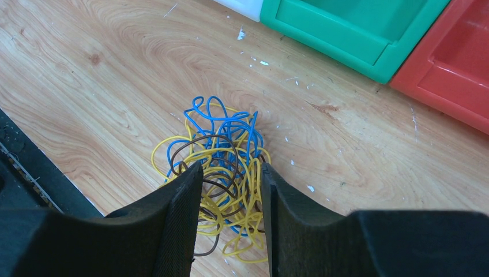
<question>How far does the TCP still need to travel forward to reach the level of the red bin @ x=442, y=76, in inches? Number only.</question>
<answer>2.3</answer>
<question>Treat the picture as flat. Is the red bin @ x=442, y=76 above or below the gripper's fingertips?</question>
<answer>above</answer>
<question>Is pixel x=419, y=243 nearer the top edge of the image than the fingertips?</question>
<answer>no</answer>
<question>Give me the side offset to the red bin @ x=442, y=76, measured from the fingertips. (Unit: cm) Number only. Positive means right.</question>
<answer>14.1</answer>
